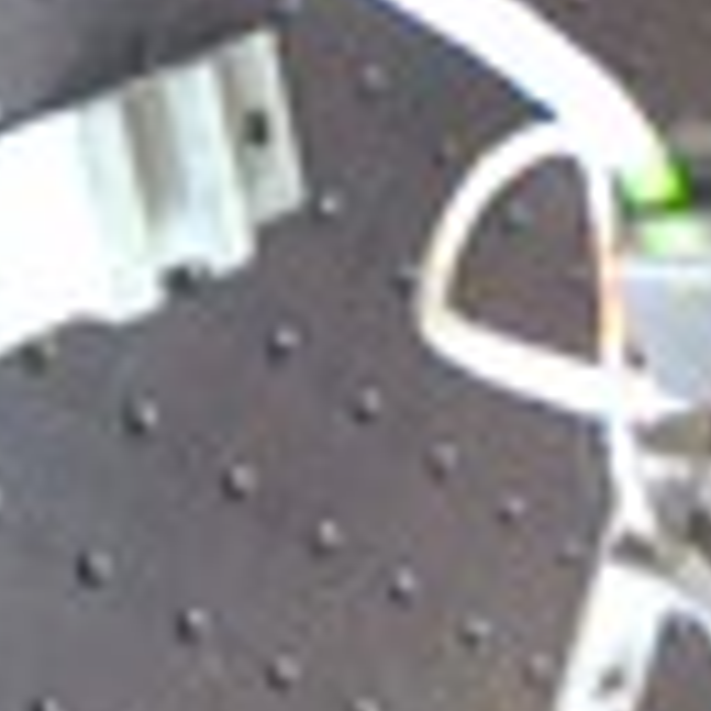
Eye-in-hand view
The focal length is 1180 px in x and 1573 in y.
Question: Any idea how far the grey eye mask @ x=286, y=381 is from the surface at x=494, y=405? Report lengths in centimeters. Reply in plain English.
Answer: I don't see any grey eye mask in this image.

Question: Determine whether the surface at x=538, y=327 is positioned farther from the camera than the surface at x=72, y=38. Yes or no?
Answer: Yes.

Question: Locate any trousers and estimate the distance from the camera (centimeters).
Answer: I can't see the trousers here.

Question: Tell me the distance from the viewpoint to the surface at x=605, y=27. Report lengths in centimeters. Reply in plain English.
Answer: About 30.2 centimetres from the camera.

